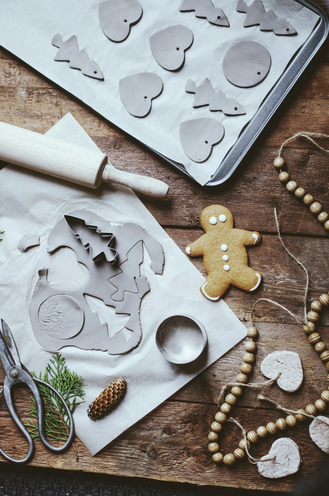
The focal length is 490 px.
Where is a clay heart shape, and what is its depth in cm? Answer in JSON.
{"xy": [171, 46], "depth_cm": 67.3}
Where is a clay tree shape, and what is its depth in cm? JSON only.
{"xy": [213, 99], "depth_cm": 66.6}
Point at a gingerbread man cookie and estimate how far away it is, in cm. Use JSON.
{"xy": [224, 253], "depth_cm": 66.2}
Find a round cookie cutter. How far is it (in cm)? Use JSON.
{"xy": [181, 339], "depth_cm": 66.3}
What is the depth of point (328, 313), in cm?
66.3
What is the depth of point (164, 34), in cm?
67.4
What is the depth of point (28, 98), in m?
0.69
